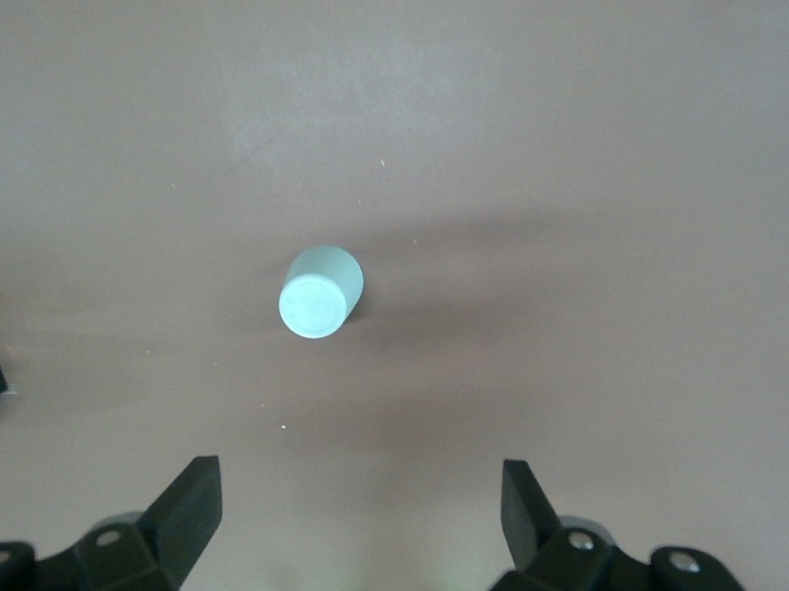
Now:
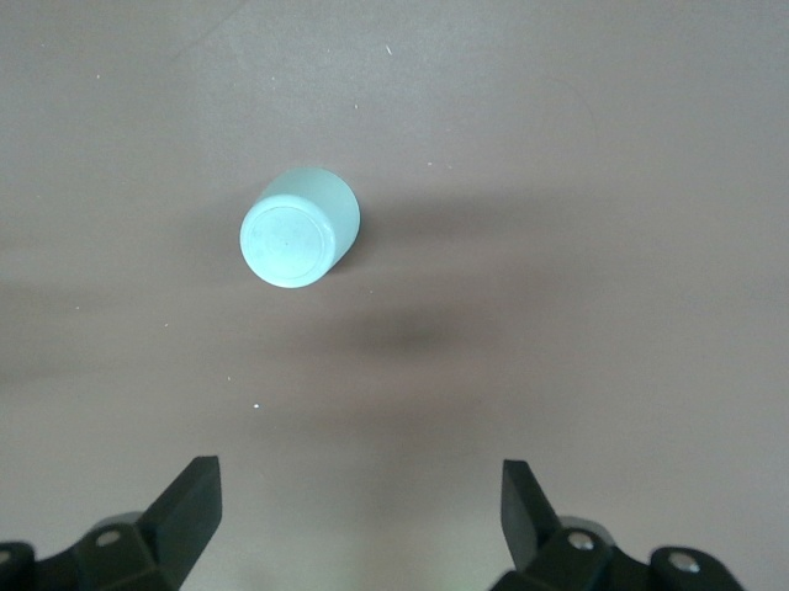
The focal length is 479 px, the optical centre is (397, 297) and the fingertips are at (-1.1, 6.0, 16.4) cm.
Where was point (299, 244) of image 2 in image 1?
[320, 307]
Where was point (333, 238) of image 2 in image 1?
[344, 301]
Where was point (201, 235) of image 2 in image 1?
[244, 296]
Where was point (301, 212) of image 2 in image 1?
[321, 285]
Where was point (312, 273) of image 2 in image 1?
[330, 327]
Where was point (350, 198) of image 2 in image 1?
[356, 268]
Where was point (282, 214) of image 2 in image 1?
[309, 288]
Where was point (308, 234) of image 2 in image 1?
[327, 300]
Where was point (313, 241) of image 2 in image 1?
[331, 305]
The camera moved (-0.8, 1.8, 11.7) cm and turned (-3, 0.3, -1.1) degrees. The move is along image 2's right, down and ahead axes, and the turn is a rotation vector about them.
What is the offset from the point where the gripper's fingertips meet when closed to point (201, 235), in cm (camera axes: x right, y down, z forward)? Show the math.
Match in image 1: (244, 296)
Lens distortion: small
Without the rotation = (244, 296) rotated by (3, -0.3, 1.1) degrees = (241, 268)
Disparity in x = 241 - 201 = 40 px
Pixels from centre = 241 - 397 = -156 px
Depth = (focal length * move right - pixels from centre * move ahead) / disparity = (479 * (-0.8) - (-156) * 11.7) / 40 = (-383.2 - (-1825.2)) / 40 = 1442 / 40 = 36.0 cm
Right of the camera = (x - centre x) * depth / focal length = (201 - 397) * 36.0 / 479 = -14.7 cm
Down from the camera = (y - centre y) * depth / focal length = (235 - 297) * 36.0 / 479 = -4.7 cm
From the fingertips = (right, down, depth) - fingertips = (-14.7, -4.7, 36.0) - (-1.1, 6.0, 16.4) = (-13.6, -10.7, 19.6) cm
Between the fingers? no
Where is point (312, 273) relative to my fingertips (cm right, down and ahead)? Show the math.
Match in image 1: (330, 327)
Lens distortion: small
Without the rotation = (330, 327) rotated by (3, -0.3, 1.1) degrees = (327, 301)
Disparity in y = 301 - 273 = 28 px
Pixels from centre = 301 - 297 = 4 px
Depth = (focal length * move down - pixels from centre * move ahead) / disparity = (479 * 1.8 - 4 * 11.7) / 28 = (862.2 - 46.8) / 28 = 815.4 / 28 = 29.1 cm
Right of the camera = (x - centre x) * depth / focal length = (312 - 397) * 29.1 / 479 = -5.2 cm
Down from the camera = (y - centre y) * depth / focal length = (273 - 297) * 29.1 / 479 = -1.5 cm
From the fingertips = (right, down, depth) - fingertips = (-5.2, -1.5, 29.1) - (-1.1, 6.0, 16.4) = (-4.1, -7.5, 12.7) cm
Between the fingers? no
